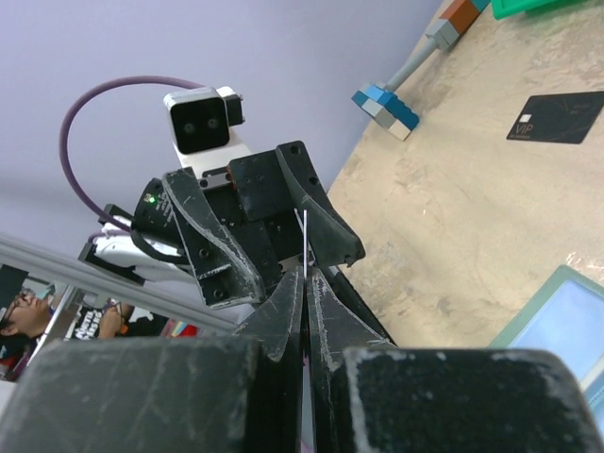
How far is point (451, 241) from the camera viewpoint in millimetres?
412

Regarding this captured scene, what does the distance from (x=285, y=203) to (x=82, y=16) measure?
0.54 meters

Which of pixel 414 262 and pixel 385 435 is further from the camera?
pixel 414 262

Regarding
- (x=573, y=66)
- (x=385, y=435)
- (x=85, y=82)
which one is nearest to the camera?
(x=385, y=435)

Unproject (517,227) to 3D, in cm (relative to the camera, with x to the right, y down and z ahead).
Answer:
(19.7, -0.4, 34.8)

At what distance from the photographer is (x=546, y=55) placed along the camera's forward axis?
404 mm

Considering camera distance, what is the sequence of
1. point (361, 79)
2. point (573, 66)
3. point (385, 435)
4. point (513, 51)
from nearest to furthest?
point (385, 435) < point (573, 66) < point (513, 51) < point (361, 79)

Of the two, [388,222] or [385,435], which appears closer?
[385,435]

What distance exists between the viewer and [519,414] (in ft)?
0.10

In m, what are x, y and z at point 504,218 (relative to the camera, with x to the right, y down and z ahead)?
(0.193, -0.014, 0.365)

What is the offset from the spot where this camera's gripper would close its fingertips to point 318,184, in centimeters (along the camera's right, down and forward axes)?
(0.8, -5.2, 11.9)

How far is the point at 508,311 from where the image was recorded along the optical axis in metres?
0.32

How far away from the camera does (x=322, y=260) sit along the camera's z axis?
0.26m

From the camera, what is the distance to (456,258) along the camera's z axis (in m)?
0.40

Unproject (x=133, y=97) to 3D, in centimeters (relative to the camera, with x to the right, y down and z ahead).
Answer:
(-29.9, -22.9, 62.6)

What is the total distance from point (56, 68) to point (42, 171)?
0.569 feet

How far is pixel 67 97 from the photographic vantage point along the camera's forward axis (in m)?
0.60

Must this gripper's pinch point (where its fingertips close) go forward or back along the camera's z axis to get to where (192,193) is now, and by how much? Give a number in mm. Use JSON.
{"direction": "forward", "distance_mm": 97}

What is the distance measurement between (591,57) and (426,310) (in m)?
0.30

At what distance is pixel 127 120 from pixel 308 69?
0.33 m

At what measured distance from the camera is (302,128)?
0.73 m

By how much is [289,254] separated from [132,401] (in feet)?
0.85

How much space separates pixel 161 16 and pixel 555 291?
2.173 ft

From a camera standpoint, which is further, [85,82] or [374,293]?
[85,82]

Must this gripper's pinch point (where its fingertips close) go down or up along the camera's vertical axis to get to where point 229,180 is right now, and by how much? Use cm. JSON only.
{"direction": "up", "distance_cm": 5.6}

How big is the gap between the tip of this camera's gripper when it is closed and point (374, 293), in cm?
35.6

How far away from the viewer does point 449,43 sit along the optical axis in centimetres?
56.1
